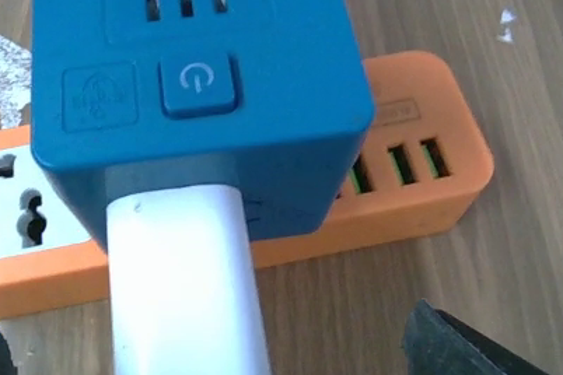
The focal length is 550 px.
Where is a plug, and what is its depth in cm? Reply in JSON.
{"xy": [205, 105], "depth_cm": 9.1}
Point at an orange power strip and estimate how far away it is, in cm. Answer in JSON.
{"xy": [422, 168], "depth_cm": 15.0}
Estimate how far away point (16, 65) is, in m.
0.21
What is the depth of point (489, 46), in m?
0.20
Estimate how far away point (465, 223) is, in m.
0.17
